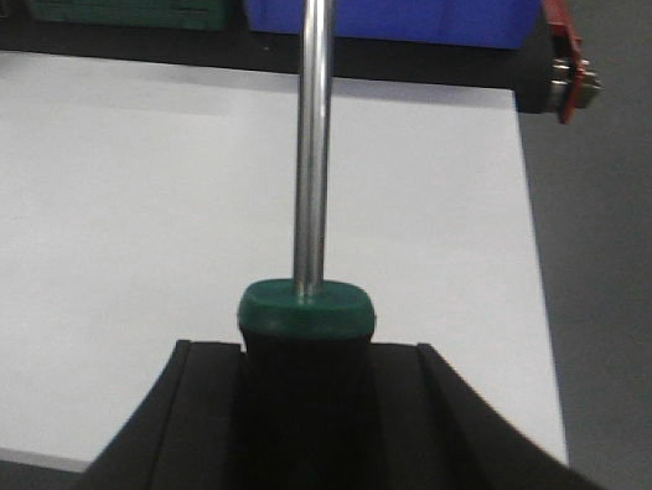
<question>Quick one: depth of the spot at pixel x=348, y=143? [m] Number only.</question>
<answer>0.82</answer>
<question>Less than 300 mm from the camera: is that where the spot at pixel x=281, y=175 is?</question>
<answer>no</answer>
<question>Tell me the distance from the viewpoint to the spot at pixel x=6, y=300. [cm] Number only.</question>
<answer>60</answer>
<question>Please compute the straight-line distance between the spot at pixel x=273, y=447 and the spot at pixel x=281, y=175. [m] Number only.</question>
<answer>0.67</answer>
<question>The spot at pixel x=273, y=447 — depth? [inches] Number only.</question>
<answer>4</answer>
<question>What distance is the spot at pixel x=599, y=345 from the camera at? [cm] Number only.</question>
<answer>150</answer>
